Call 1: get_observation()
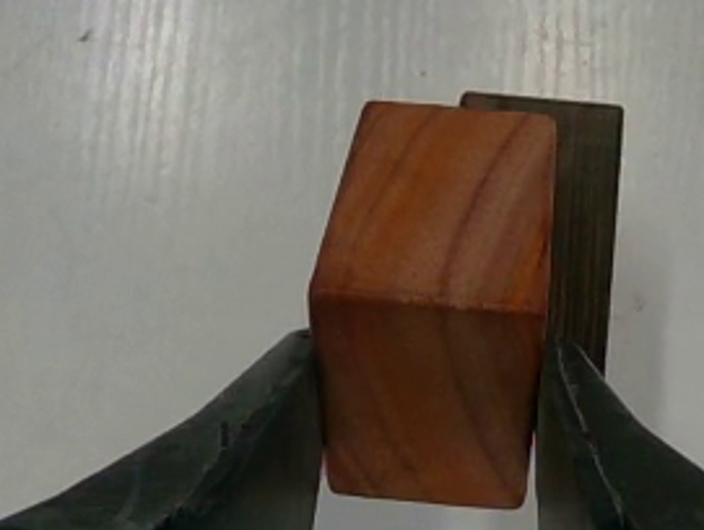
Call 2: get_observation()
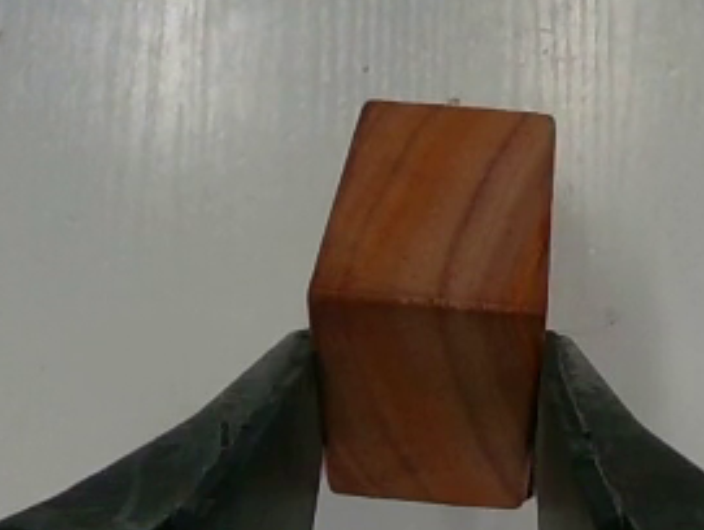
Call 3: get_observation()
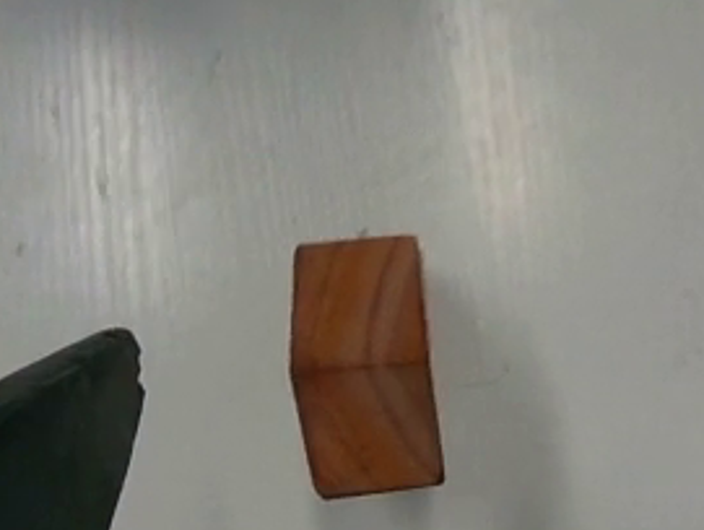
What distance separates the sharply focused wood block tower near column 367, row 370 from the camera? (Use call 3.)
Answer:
That's 23.2 cm.
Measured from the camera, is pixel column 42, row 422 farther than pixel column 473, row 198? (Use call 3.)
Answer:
No.
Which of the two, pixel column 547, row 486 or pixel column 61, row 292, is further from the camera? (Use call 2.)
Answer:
pixel column 61, row 292
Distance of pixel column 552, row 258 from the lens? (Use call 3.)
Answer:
Maybe 33.4 cm.
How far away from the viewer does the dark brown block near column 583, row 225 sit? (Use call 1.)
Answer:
Somewhere near 17.9 cm.
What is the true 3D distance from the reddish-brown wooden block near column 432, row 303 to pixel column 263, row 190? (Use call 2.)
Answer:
About 13.1 cm apart.
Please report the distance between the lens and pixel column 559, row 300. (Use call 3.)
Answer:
I'd say 33.2 cm.
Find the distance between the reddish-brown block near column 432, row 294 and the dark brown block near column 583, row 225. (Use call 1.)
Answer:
Roughly 6.4 cm.
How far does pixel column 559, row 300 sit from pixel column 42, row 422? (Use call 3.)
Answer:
It comes to 23.4 cm.
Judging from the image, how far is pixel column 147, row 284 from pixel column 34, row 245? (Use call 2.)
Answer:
Roughly 2.9 cm in a straight line.
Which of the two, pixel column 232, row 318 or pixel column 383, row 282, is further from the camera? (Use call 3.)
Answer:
Farther: pixel column 232, row 318
